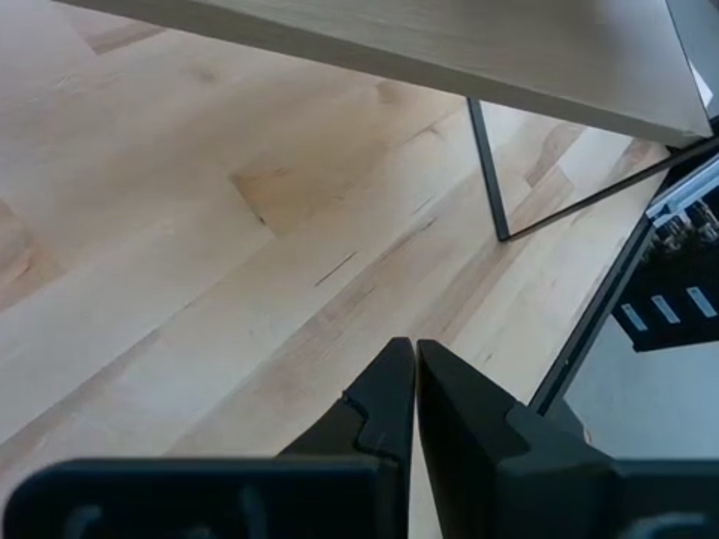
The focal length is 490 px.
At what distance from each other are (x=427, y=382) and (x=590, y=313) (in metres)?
0.34

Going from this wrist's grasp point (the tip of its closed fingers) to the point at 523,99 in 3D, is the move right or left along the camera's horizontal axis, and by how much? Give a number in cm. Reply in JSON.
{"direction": "right", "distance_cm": 4.8}

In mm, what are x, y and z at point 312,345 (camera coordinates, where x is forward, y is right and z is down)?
(264, -25, 41)

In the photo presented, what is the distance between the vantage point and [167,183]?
0.25 m

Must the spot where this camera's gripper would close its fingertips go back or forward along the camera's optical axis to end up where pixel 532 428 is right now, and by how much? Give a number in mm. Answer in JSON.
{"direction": "back", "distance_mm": 45}

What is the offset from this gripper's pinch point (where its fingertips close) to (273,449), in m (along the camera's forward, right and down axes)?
(0.130, -0.055, 0.069)

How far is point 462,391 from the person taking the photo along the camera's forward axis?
0.252 ft

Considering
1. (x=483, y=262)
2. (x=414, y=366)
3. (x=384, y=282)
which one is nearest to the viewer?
(x=414, y=366)

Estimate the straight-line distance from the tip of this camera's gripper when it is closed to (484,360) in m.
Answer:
0.22

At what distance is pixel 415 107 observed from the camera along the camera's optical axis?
0.35m

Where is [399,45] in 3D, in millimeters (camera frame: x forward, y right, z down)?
(149, 12, -69)

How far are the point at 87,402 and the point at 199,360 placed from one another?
1.95 inches

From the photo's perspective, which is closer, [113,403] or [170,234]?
[113,403]

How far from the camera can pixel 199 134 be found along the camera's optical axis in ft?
0.88

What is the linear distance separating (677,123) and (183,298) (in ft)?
0.81

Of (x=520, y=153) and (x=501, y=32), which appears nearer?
(x=501, y=32)

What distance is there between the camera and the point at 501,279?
34.2 cm

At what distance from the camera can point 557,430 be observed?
6.4 centimetres

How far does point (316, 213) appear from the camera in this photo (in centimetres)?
28.8

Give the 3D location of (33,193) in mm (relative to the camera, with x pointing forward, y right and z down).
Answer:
(223, -148, -34)

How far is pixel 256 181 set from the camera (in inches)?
10.86

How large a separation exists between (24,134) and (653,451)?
1.94 m

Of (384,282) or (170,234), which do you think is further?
(384,282)

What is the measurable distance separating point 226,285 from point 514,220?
0.730ft

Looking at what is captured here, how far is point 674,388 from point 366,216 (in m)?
1.94

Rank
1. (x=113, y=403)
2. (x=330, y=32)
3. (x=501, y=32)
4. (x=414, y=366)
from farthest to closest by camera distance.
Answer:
(x=113, y=403) > (x=501, y=32) > (x=330, y=32) > (x=414, y=366)

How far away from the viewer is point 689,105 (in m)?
0.23
